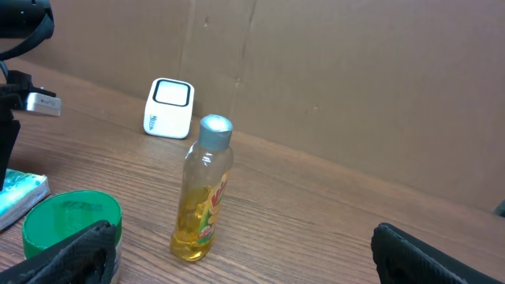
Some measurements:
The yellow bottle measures 4.0 cm across.
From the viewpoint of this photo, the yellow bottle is 24.0 cm away.
